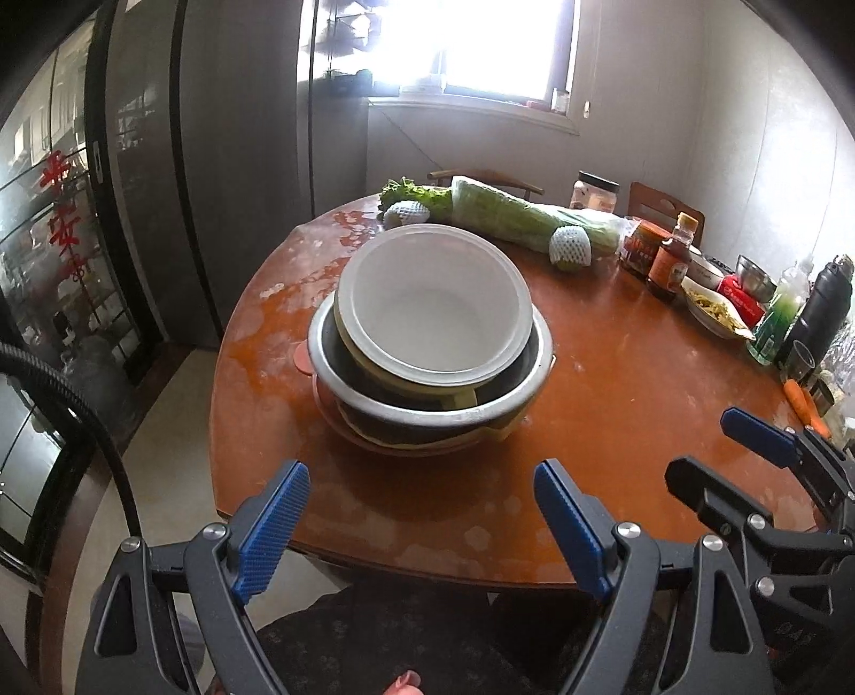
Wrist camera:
What horizontal direction, left or right, takes the white bowl at 434,305 to the sauce bottle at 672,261 in this picture?
right
Quick one: is the sauce bottle farther from the lens than the white bowl at 434,305, or closer?
farther
Against the steel bowl at 503,394, is the sauce bottle down or up in the picture?
up
Compared with 9 inches, is the white bowl at 434,305 narrower?
Yes
Which side of the image would the sauce bottle move toward on its way to the steel bowl at 503,394, the left or the right?
left
Suppose the sauce bottle doesn't move. Would the steel bowl at 503,394 have to travel farther from the camera or closer to the camera to reach it?
farther
